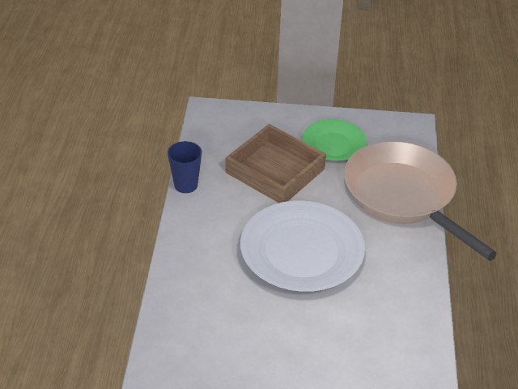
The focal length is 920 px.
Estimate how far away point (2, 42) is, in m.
3.822
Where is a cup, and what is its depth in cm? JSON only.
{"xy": [184, 165], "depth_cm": 190.3}
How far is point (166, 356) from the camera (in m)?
1.658
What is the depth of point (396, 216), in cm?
187.5
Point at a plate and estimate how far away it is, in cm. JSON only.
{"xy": [302, 245], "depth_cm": 186.1}
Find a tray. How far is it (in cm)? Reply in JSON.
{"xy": [275, 164], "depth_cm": 204.2}
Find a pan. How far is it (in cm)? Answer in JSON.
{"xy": [406, 186], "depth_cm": 199.6}
